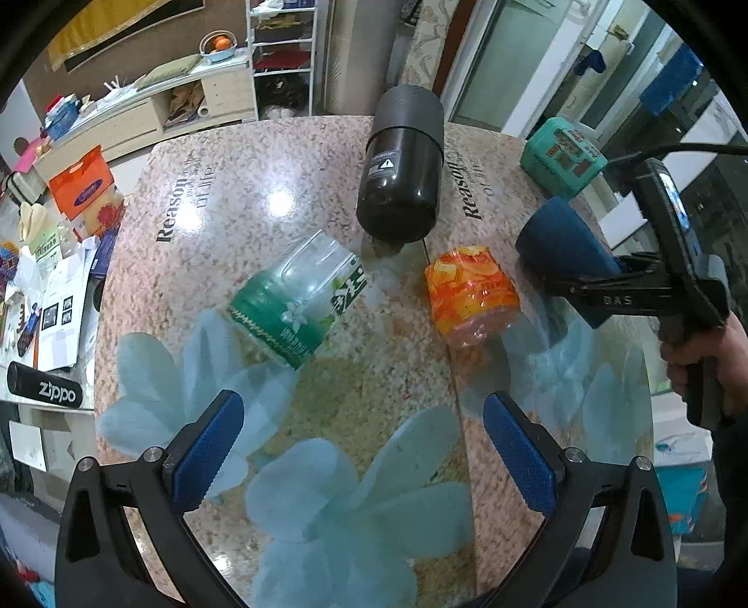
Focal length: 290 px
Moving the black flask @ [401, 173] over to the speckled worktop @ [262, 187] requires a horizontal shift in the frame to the left.
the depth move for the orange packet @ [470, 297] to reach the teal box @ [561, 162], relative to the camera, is farther
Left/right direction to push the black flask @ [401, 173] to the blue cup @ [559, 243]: right.
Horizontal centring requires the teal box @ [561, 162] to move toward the left.
